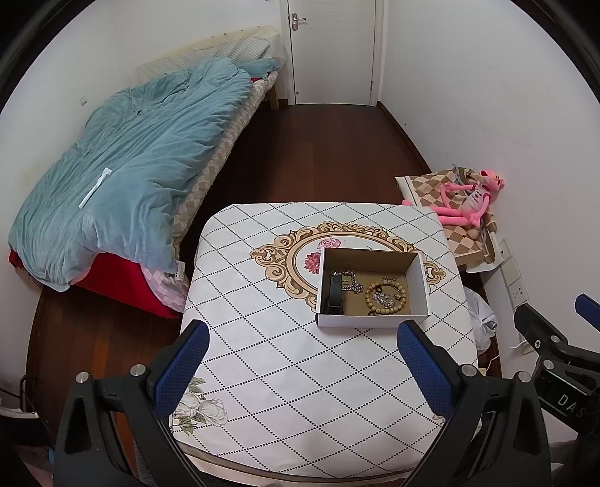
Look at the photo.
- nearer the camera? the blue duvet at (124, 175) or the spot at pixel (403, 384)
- the spot at pixel (403, 384)
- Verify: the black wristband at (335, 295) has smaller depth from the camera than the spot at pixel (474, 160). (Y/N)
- Y
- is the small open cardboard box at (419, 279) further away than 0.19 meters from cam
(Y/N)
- Y
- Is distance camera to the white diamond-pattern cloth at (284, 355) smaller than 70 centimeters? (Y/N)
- Y
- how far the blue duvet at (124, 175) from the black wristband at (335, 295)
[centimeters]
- 56 centimeters
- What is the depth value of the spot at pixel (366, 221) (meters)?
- 0.52 meters
